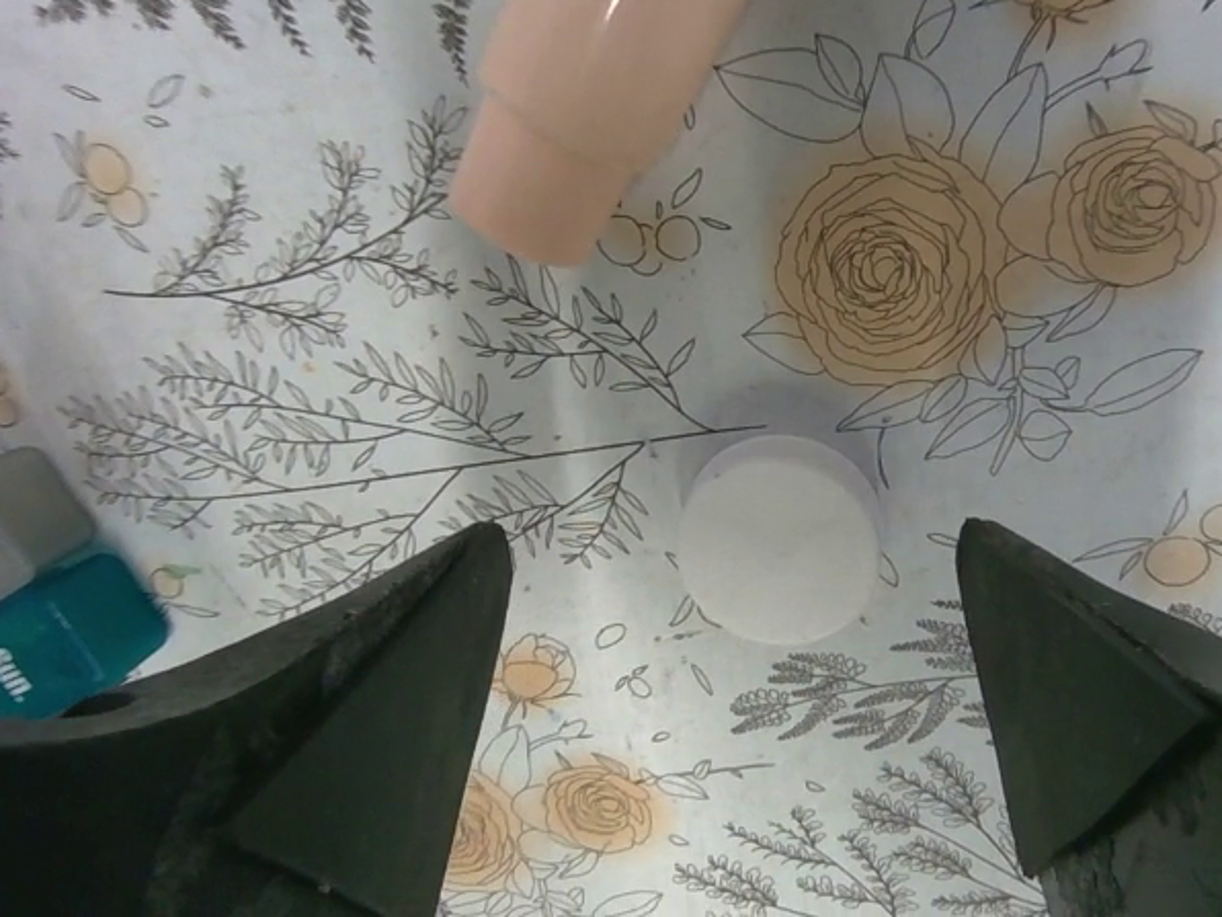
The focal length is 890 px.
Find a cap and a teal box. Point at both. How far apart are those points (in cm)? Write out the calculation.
Cap: pixel (538, 193), depth ≈ 13.4 cm
Teal box: pixel (54, 645), depth ≈ 18.9 cm
Difference across the image ≈ 14.3 cm
Depth difference = 18.9 - 13.4 = 5.5 cm
Distance = sqrt(difference across the image^2 + depth difference^2) = sqrt(14.3^2 + 5.5^2) = 15.3 cm
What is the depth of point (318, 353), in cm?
17.9
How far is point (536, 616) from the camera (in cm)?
19.3
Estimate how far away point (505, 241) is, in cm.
13.8
